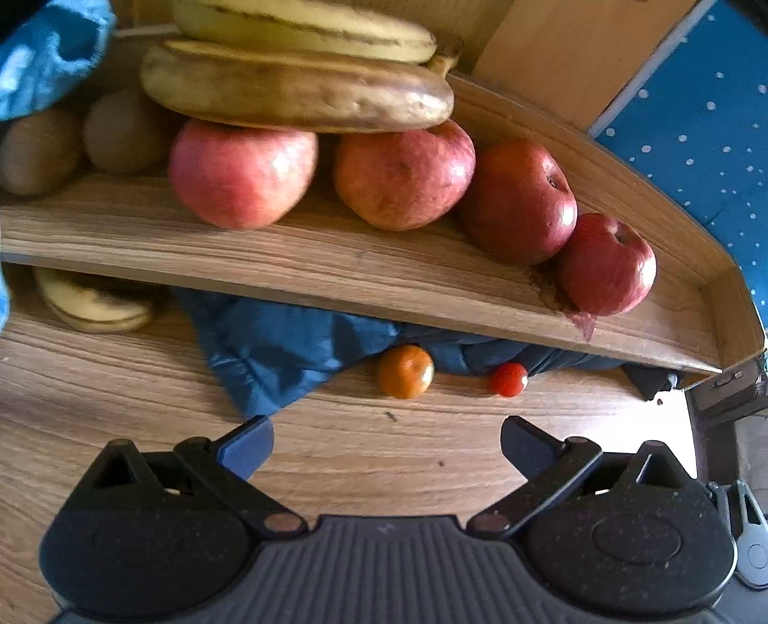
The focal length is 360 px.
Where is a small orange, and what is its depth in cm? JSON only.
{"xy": [406, 369], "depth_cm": 20.2}
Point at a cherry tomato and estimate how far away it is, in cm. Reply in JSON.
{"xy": [508, 380], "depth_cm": 23.1}
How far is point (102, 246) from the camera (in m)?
0.127
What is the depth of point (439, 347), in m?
0.215
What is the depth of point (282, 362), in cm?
18.2
